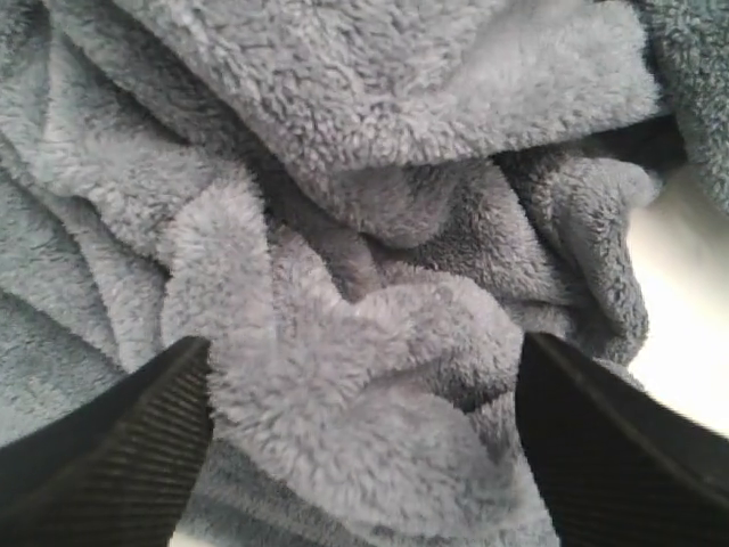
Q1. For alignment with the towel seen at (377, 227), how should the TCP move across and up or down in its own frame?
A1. Right 0.003 meters, up 0.022 meters.

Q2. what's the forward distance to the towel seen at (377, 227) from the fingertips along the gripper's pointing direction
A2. Approx. 0.048 meters.

